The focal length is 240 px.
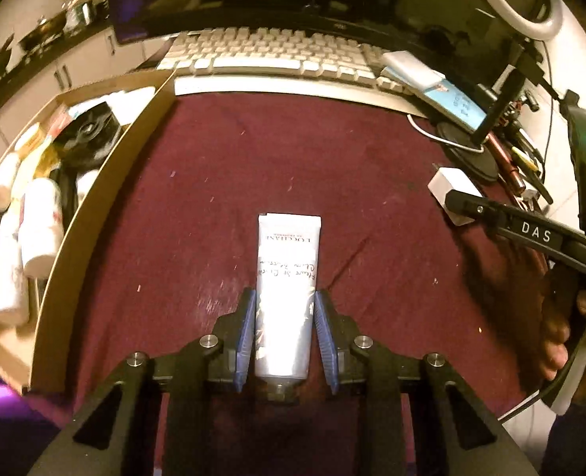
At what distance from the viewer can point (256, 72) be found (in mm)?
239

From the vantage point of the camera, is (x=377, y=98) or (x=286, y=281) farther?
(x=377, y=98)

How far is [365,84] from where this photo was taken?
267 mm

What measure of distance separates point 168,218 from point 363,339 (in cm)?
13.6

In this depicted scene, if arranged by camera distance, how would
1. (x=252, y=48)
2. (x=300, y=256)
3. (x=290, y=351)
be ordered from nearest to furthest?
(x=290, y=351) < (x=300, y=256) < (x=252, y=48)

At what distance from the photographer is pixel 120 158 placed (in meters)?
0.138

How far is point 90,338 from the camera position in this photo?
9.7 centimetres

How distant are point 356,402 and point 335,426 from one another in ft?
0.058

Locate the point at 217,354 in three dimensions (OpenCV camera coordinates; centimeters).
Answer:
(-2.6, 4.0, 7.4)

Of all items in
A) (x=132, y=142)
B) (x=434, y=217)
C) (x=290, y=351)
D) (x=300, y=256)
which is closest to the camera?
(x=290, y=351)

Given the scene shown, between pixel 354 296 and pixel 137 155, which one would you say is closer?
pixel 354 296

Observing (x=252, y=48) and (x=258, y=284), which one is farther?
(x=252, y=48)

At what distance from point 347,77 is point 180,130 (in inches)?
8.26

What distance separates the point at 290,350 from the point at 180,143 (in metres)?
0.182

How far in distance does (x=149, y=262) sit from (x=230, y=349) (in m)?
0.087

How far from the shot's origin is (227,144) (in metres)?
0.189

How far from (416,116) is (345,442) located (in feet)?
1.171

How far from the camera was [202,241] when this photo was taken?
143mm

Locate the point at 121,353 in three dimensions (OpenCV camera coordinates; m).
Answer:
(-0.094, 0.064, 0.099)

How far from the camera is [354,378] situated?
0.067 m

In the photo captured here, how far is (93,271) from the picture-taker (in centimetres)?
11.8

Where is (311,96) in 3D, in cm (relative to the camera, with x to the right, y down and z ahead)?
(2.3, -16.3, 24.8)

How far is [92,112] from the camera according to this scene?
5.16 inches
